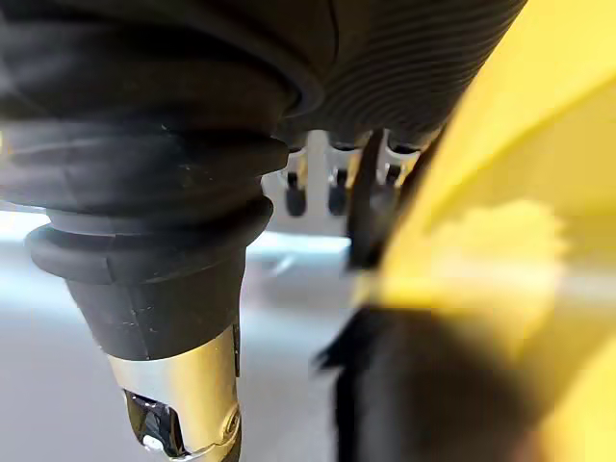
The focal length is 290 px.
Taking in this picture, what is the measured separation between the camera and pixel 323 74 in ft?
0.23

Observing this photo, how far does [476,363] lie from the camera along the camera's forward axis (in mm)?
151

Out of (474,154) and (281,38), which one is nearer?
(281,38)

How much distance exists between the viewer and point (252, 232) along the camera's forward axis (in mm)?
65

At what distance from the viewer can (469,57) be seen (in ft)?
0.22

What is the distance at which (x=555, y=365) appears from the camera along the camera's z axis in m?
0.13

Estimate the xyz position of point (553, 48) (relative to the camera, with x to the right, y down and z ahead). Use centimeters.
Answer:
(10.1, -7.8, 11.4)

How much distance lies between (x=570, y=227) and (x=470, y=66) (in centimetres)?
10.6

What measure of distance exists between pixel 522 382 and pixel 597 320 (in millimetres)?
44

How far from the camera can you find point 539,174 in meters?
0.13

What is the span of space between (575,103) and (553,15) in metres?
0.04

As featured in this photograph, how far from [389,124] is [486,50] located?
0.104 ft

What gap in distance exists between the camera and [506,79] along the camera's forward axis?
0.12m

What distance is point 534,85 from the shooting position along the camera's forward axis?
12.1 cm

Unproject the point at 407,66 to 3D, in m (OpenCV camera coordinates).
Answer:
(0.025, -0.042, 0.070)

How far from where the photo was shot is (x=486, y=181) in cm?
14.4

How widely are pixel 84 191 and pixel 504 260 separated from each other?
169mm

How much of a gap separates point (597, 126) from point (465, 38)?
0.335 ft

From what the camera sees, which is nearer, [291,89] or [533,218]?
[291,89]

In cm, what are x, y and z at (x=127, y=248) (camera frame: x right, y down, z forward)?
(-3.2, 0.1, 5.3)
